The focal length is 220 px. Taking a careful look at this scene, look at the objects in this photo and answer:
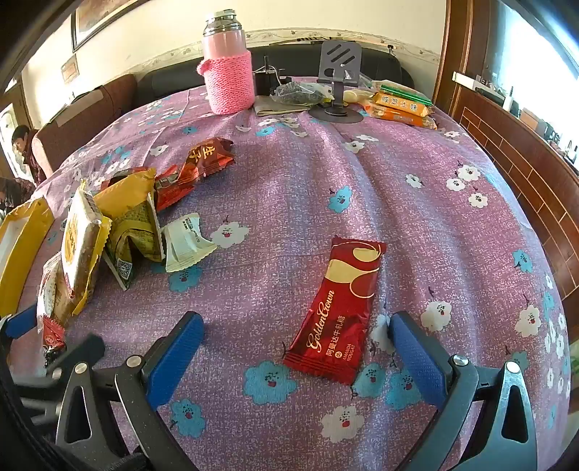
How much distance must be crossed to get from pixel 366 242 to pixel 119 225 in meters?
0.16

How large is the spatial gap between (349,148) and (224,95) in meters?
0.22

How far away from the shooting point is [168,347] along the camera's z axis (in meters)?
0.07

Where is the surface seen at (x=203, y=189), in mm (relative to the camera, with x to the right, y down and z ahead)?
(-80, -52, 180)

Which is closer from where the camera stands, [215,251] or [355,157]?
[215,251]

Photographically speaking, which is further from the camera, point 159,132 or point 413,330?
point 159,132

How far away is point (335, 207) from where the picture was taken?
6.24 inches

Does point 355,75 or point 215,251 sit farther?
point 355,75

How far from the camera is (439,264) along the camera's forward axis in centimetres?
12.4

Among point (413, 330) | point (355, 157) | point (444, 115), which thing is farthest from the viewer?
point (444, 115)

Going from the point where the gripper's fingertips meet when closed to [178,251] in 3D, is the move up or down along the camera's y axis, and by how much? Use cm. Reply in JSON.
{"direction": "up", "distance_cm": 3.5}

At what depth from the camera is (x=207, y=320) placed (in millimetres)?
113

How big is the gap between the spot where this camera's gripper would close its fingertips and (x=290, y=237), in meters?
0.05

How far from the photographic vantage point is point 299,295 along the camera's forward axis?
12.2 cm

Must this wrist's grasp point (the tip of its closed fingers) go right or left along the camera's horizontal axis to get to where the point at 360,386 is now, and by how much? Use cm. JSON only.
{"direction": "right", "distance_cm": 3.0}

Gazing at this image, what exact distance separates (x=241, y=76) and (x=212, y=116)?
81mm

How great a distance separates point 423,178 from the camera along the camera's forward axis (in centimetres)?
18.0

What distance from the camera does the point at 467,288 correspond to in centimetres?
11.2

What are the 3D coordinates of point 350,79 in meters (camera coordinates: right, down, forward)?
(0.077, -0.237, 0.239)

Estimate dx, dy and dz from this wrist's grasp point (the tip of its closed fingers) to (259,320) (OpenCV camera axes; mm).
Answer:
(-20, 1, -16)

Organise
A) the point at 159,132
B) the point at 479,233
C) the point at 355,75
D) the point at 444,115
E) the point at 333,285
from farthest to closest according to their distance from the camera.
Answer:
1. the point at 444,115
2. the point at 159,132
3. the point at 355,75
4. the point at 479,233
5. the point at 333,285

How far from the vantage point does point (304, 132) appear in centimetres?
23.4

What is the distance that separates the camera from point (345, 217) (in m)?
0.15

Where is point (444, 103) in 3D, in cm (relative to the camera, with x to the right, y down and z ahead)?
(95.4, -93.1, 95.2)

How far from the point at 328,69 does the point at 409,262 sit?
28.6 cm

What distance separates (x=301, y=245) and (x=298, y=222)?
2.0 centimetres

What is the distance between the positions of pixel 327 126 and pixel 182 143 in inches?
7.27
